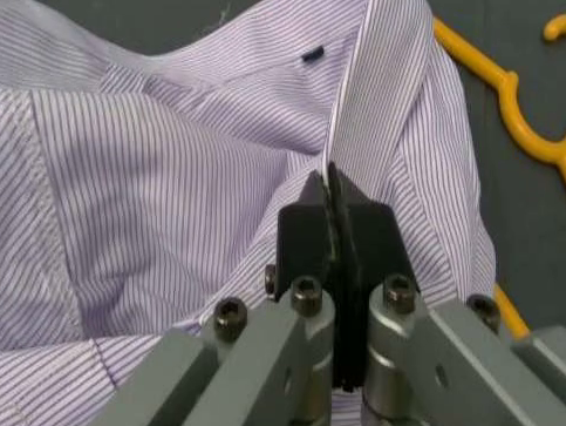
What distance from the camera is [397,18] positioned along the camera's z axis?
0.164m

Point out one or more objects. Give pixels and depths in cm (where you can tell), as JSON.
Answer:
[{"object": "shirt", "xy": [154, 174], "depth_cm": 16.5}, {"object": "hanger", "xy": [564, 156]}]

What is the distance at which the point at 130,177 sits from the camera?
162 mm

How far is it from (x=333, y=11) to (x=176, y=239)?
0.370ft

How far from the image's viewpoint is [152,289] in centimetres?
17.2

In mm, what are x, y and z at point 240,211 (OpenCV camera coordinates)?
(-19, -1, 179)

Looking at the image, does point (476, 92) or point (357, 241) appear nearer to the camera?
point (357, 241)

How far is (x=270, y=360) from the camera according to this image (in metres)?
0.072

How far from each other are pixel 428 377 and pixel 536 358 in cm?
2.1

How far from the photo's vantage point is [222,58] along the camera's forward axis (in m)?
0.211

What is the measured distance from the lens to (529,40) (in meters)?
0.284

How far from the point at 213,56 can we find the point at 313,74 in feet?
0.190

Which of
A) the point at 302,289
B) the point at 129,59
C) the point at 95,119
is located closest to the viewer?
the point at 302,289

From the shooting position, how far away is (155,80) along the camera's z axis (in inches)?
8.22

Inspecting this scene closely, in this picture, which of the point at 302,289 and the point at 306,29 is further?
the point at 306,29

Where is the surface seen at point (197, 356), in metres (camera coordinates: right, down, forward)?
(-0.016, 0.021, 0.074)

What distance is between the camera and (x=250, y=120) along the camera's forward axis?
0.195m

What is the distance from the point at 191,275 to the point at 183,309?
13mm
